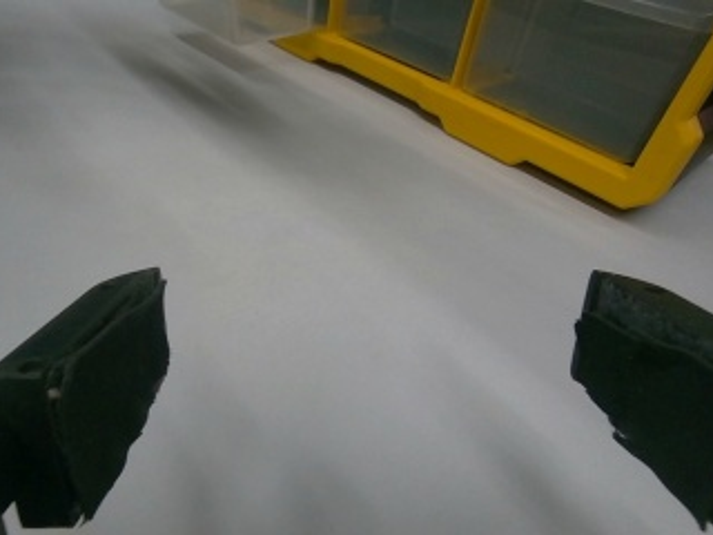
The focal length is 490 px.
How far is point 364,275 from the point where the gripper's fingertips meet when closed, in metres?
0.09

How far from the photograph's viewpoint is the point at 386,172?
10.78 inches

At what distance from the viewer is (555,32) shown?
10.32 inches

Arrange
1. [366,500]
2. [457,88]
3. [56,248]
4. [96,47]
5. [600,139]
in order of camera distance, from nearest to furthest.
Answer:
1. [366,500]
2. [56,248]
3. [600,139]
4. [457,88]
5. [96,47]

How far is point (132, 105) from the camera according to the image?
0.967 ft

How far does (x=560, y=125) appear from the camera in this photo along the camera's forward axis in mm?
281

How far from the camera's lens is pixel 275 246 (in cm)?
21.2

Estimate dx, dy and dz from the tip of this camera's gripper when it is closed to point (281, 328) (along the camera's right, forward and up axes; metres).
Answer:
(-0.028, 0.064, -0.016)

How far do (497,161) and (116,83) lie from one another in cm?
25.6

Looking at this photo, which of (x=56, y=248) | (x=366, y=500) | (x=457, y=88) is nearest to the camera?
(x=366, y=500)

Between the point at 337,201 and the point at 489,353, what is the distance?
107 mm

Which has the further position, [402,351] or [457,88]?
[457,88]

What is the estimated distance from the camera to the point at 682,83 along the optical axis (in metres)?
0.23

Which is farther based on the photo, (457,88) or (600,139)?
(457,88)

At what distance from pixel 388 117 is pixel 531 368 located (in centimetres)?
20.9

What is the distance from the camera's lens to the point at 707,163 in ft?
1.12

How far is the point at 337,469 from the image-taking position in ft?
0.46

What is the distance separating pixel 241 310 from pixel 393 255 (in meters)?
0.07

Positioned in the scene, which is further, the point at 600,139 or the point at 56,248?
the point at 600,139

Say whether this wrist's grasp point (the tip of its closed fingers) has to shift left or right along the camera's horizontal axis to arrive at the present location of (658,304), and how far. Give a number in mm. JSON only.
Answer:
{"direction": "right", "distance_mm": 48}

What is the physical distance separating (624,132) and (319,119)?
0.17m

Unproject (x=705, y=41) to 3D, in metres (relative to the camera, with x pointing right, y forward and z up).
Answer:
(0.151, 0.221, 0.098)

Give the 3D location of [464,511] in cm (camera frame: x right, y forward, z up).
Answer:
(3.0, 13.6, -6.8)

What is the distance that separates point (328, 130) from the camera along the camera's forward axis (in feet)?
1.00

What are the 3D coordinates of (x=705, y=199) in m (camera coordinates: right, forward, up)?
(0.206, 0.302, 0.040)

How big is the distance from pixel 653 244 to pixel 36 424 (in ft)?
0.91

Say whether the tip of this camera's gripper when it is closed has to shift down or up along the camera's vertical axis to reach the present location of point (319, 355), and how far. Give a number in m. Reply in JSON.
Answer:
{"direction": "down", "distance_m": 0.024}
